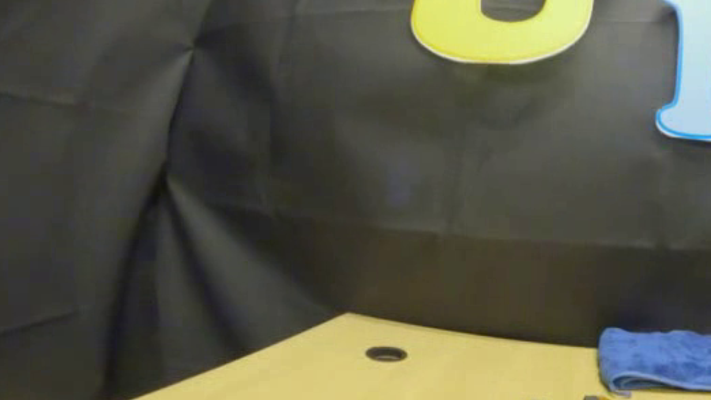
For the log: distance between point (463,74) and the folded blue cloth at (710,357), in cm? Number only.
62.6
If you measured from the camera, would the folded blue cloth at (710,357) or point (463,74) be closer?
folded blue cloth at (710,357)
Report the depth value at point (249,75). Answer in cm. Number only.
80.8
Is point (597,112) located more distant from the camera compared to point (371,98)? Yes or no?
no
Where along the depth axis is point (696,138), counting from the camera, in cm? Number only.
48.4
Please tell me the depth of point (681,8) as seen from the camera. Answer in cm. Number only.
50.6
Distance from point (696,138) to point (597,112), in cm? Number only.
16.5
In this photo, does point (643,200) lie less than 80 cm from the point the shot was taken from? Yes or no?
yes
